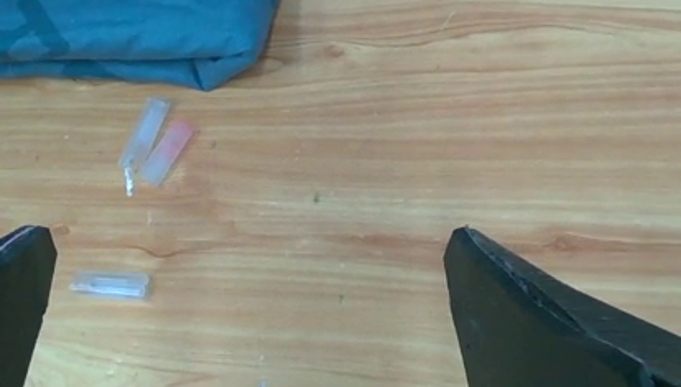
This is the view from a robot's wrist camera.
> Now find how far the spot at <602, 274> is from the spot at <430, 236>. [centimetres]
Roughly 8.2 cm
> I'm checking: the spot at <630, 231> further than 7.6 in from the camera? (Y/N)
Y
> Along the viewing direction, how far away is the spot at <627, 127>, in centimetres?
Roughly 37.3 cm
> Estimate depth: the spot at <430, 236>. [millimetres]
Roughly 363 mm
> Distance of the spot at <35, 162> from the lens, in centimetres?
Roughly 39.8 cm
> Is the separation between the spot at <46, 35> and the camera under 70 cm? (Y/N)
Y
